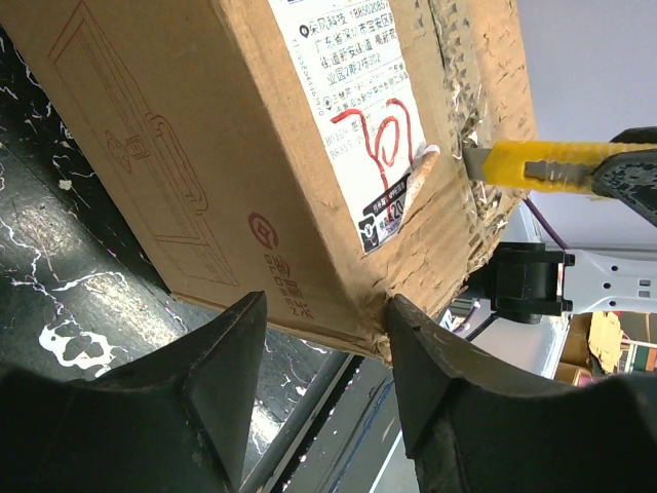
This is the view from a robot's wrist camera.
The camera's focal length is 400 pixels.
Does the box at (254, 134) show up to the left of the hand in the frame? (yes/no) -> Yes
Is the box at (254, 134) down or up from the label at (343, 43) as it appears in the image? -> down
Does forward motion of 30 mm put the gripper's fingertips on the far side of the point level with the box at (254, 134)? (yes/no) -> Yes
